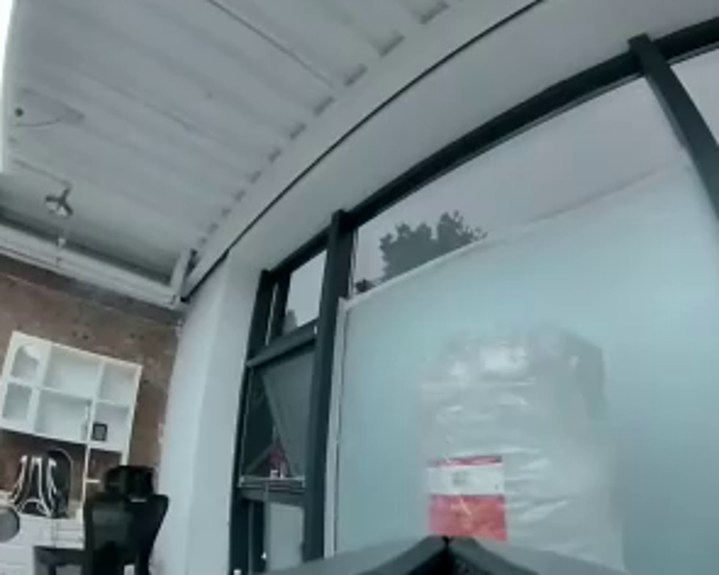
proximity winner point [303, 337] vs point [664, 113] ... point [664, 113]
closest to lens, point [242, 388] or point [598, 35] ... point [598, 35]
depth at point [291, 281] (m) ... 2.79
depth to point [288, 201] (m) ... 2.28
